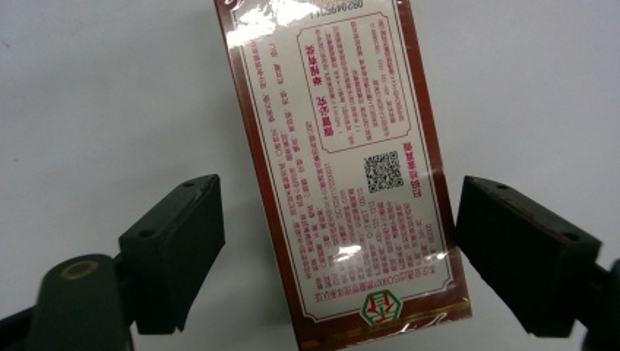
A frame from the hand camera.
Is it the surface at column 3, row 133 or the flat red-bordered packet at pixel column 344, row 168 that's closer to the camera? the flat red-bordered packet at pixel column 344, row 168
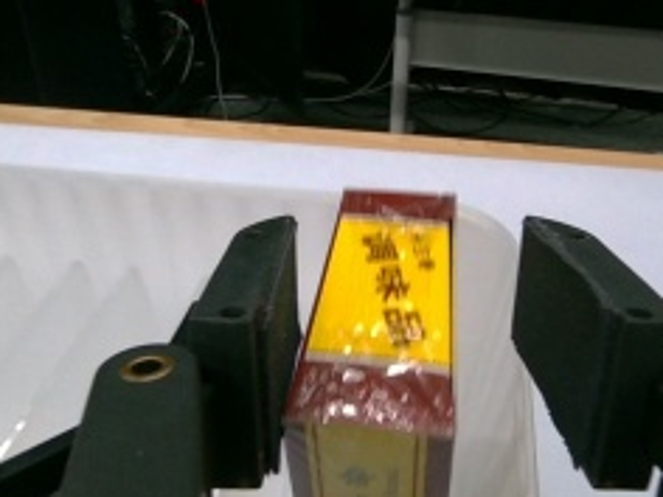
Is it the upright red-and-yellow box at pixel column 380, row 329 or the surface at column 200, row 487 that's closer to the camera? the surface at column 200, row 487
